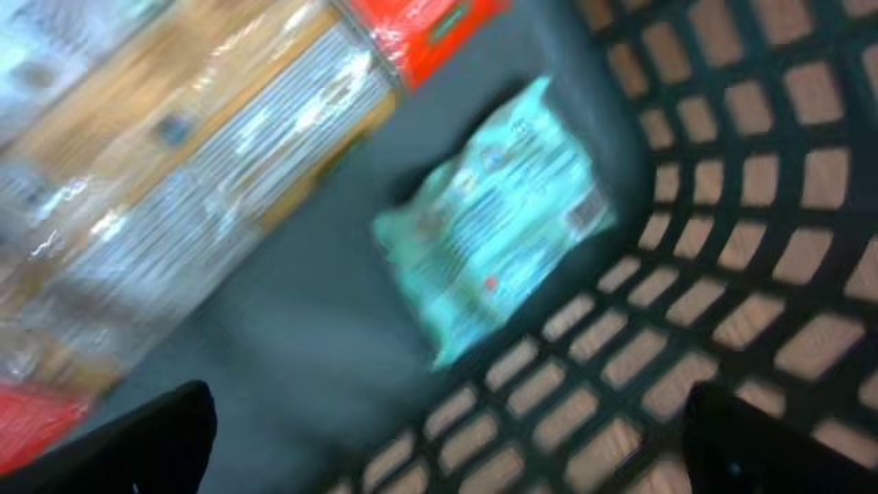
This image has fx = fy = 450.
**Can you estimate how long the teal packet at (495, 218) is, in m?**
Roughly 0.114 metres.

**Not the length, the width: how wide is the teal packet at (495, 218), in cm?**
7.1 centimetres

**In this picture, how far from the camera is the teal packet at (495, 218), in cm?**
Roughly 20.4 centimetres.

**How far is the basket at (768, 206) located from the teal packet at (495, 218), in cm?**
Roughly 11.0 centimetres.

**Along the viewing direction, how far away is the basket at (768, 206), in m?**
About 0.177 metres from the camera.

